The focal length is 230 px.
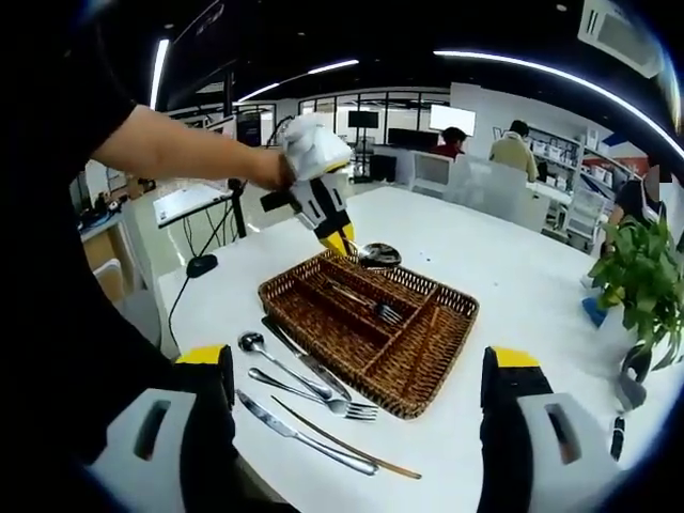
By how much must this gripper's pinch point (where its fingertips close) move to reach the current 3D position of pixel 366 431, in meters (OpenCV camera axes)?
(0.003, 0.184, 0.095)

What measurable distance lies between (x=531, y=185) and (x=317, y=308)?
3.041 meters

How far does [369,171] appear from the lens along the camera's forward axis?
15.851 ft

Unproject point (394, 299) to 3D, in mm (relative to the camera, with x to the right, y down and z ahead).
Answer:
(73, 94, 402)

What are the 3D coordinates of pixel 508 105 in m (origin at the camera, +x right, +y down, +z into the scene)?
(3.511, -3.290, 3.481)

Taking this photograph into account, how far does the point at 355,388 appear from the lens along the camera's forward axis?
278 millimetres

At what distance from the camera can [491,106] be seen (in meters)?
3.797

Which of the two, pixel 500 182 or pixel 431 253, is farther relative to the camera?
pixel 500 182

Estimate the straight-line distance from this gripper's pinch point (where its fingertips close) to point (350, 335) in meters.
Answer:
0.258

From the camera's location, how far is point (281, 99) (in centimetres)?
549.0

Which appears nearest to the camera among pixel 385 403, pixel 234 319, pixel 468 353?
pixel 385 403

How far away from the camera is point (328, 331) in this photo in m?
0.373

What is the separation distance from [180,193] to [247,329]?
26.35 inches

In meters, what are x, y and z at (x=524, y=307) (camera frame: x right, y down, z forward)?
(0.403, 0.140, 0.413)

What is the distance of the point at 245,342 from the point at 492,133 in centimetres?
582.8

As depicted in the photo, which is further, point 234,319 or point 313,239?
point 313,239

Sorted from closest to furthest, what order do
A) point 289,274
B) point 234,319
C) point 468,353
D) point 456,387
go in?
1. point 456,387
2. point 468,353
3. point 234,319
4. point 289,274

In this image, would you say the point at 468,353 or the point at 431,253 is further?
the point at 431,253

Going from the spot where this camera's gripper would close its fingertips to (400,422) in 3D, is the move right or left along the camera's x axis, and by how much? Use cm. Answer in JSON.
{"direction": "right", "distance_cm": 4.9}

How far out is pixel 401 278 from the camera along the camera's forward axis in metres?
0.481

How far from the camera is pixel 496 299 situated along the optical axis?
444mm

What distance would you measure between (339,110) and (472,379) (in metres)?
6.757

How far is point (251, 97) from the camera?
205.20 inches

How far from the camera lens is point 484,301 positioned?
1.445ft

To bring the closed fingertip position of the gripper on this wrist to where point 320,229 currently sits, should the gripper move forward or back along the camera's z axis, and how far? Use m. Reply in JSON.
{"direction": "forward", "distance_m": 0.175}

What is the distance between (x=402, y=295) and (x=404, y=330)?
13.0 cm

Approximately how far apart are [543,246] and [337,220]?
2.882 ft
